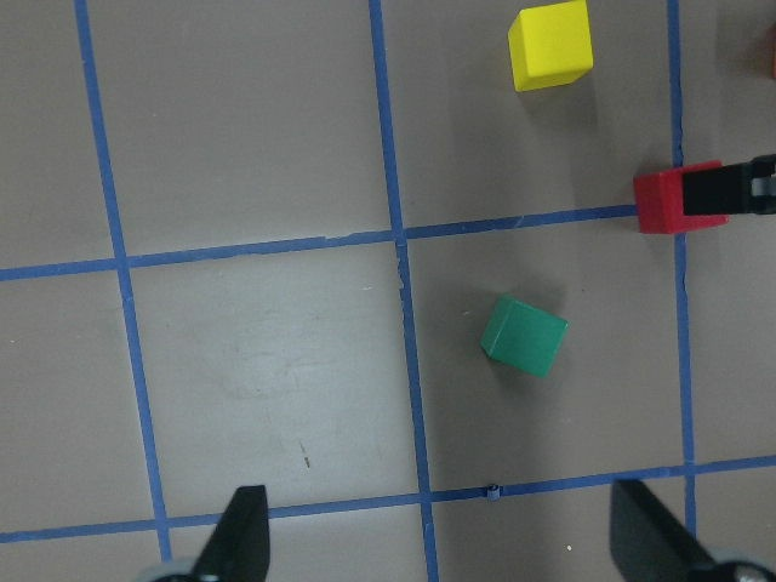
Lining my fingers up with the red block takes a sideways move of 193 mm to the right.
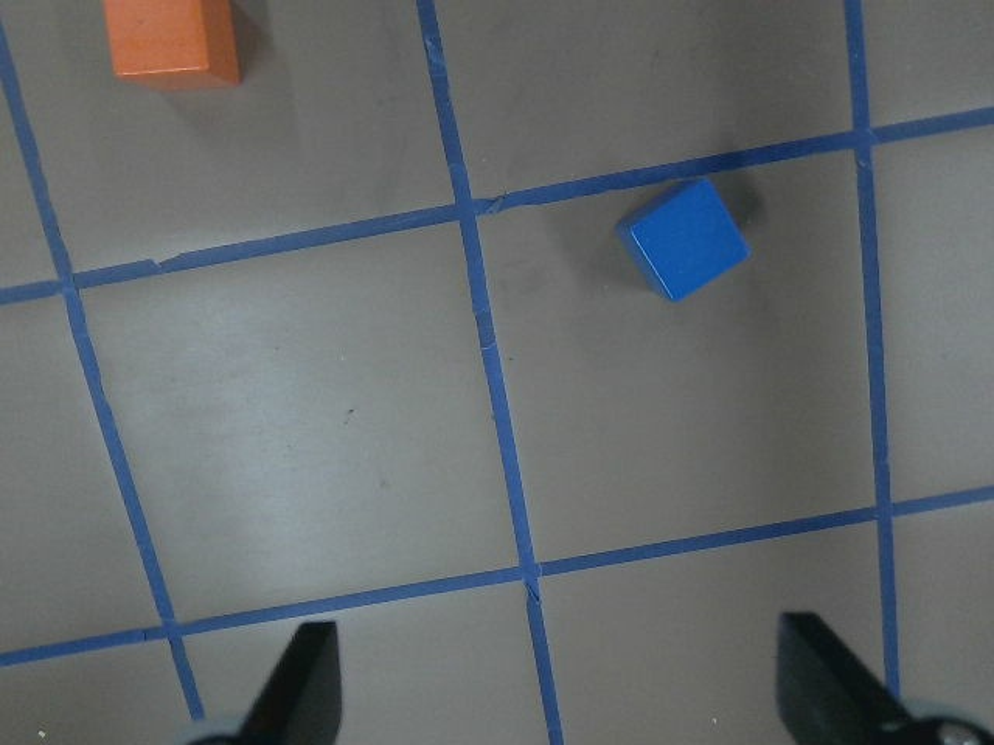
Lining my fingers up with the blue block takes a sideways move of 84 mm to the right.
